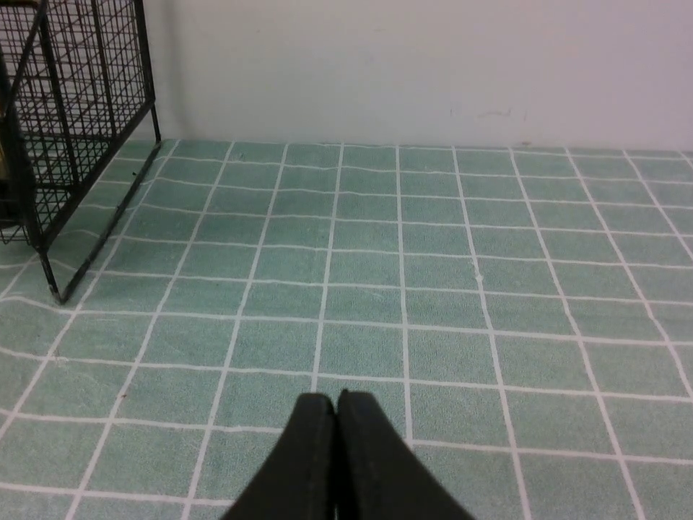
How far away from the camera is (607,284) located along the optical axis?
1.338 feet

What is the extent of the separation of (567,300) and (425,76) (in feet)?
0.765

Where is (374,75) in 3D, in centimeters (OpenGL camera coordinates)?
(2.2, 15.0, -53.7)

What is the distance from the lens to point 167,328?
1.202ft

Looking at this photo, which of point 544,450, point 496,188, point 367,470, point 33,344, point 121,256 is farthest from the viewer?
point 496,188

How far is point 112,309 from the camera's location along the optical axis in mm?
379

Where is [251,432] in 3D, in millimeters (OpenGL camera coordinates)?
(-45, -81, -306)

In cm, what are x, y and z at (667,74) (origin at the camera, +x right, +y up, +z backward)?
(25.1, 14.5, -53.1)

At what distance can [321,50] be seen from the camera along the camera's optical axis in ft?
1.724

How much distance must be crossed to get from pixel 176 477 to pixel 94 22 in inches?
13.57

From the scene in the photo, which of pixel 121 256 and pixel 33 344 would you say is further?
pixel 121 256

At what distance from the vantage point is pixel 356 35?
518 mm

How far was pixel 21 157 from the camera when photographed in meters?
0.336

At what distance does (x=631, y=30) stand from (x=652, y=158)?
0.342 feet

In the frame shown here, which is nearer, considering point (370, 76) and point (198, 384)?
point (198, 384)

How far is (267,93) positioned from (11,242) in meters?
0.234

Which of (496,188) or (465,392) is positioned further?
(496,188)

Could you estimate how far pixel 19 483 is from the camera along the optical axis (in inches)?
11.02

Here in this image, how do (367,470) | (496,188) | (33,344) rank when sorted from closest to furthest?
(367,470) → (33,344) → (496,188)

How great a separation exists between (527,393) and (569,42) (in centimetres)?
31.1

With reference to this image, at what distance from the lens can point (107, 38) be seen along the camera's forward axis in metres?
0.493

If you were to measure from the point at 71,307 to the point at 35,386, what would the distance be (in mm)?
65

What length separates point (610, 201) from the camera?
49.2 centimetres
